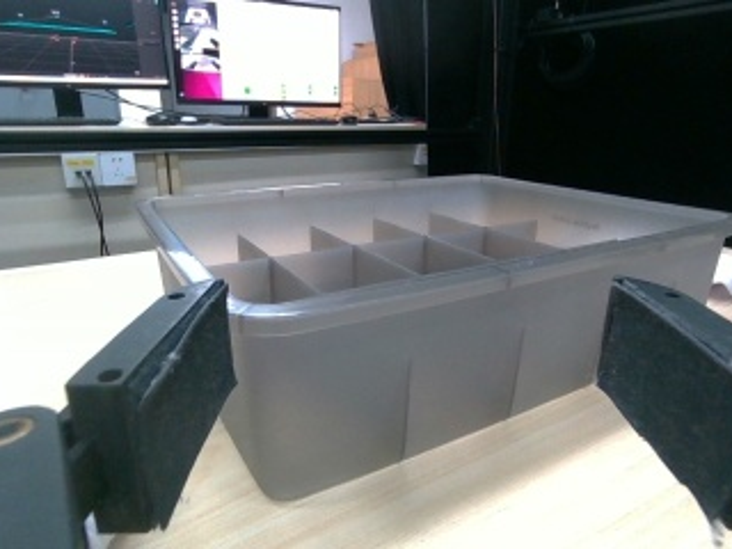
Ranking the bin seen at (x=431, y=298) and the surface at (x=248, y=94) by depth, the farther comes out as the surface at (x=248, y=94).
The surface at (x=559, y=28) appears at a camera distance of 125 centimeters.
The 3D distance between the bin seen at (x=431, y=298) and the surface at (x=559, y=28) comes to 134 centimeters.
Measured from the camera, the closer of the surface at (x=60, y=220) and the surface at (x=465, y=364) is the surface at (x=465, y=364).
